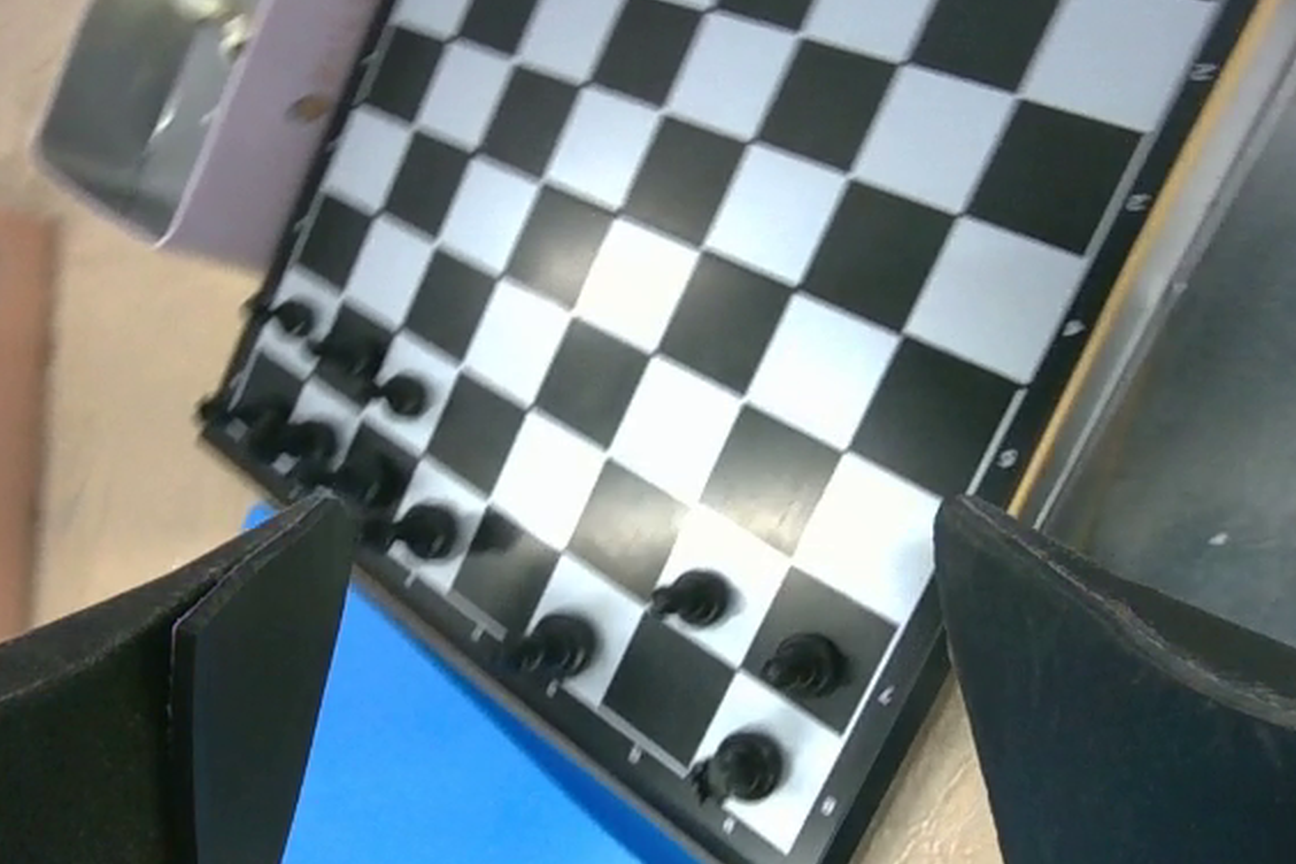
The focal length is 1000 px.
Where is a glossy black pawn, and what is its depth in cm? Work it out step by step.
Location: (743, 768)
Endpoints: (708, 801), (772, 742)
Apparent span = sqrt((772 - 708)^2 + (801 - 742)^2) = 87 px
Physical span ≈ 2.2 cm
Distance = focal length * physical span / apparent span = 1000 * 2.2 / 87 = 25.3 cm
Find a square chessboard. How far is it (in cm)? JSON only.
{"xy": [770, 111], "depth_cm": 27.3}
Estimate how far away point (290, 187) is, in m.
0.373
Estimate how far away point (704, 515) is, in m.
0.268
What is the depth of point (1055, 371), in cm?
22.9
